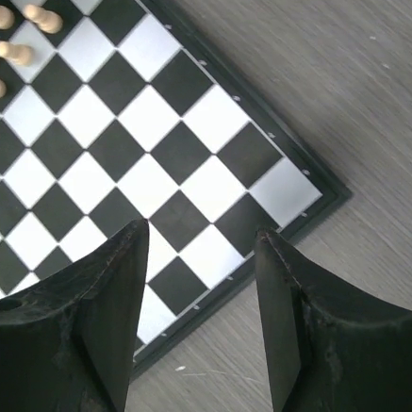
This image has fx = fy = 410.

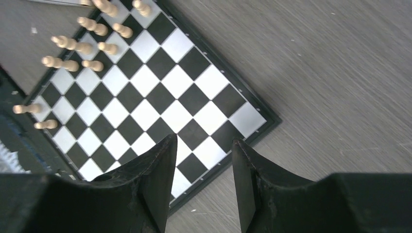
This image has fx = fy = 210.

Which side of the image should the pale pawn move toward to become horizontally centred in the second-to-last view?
right

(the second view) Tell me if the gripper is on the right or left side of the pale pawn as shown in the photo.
right

